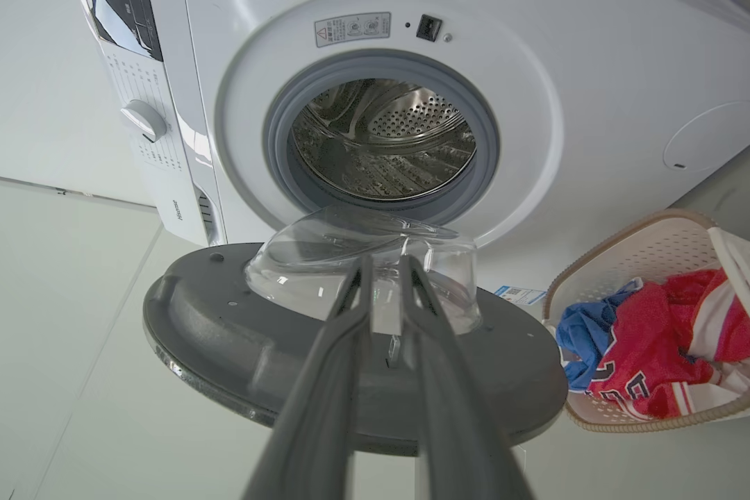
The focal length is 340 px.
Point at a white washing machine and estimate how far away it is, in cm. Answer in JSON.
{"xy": [520, 120], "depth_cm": 43.3}
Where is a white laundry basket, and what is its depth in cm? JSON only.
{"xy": [675, 244], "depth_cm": 45.7}
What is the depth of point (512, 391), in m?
0.275
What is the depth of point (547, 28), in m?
0.327
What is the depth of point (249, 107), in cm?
43.4
